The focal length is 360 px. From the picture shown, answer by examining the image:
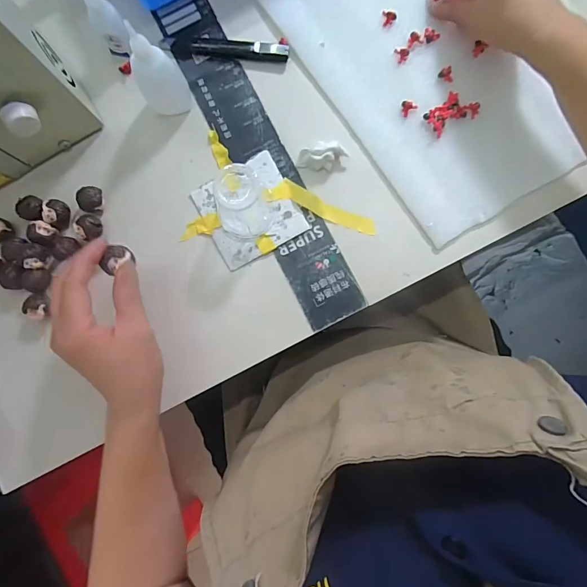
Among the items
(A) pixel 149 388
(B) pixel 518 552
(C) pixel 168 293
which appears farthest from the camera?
(C) pixel 168 293

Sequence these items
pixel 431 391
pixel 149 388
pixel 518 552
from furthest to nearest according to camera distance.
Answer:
pixel 149 388 → pixel 431 391 → pixel 518 552

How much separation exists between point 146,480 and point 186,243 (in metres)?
0.214

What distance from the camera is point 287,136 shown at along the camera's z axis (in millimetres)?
372

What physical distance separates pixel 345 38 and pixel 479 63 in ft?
0.449

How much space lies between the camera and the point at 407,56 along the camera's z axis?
0.369 meters

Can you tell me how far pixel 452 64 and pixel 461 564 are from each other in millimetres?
414

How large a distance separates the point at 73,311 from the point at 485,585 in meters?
0.285

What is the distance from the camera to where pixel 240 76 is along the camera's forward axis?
1.248ft

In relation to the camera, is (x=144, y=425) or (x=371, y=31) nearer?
(x=144, y=425)

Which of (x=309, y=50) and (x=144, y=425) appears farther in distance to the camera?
(x=309, y=50)

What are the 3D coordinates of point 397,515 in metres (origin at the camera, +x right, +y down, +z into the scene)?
(0.056, 0.119, 0.196)

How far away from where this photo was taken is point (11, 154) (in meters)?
0.353

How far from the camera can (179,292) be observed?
1.190ft

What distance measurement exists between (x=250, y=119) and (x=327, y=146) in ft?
0.295

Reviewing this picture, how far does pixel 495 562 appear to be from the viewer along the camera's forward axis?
0.164 m

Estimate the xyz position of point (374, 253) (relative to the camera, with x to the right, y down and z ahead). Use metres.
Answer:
(0.080, -0.040, 0.360)

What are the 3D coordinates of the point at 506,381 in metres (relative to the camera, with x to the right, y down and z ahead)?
(0.135, 0.056, 0.231)

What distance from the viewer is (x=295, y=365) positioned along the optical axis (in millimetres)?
453

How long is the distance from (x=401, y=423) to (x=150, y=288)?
264mm

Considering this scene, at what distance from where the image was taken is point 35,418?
0.367m

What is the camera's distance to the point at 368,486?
21.2cm

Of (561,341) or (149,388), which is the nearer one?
(149,388)
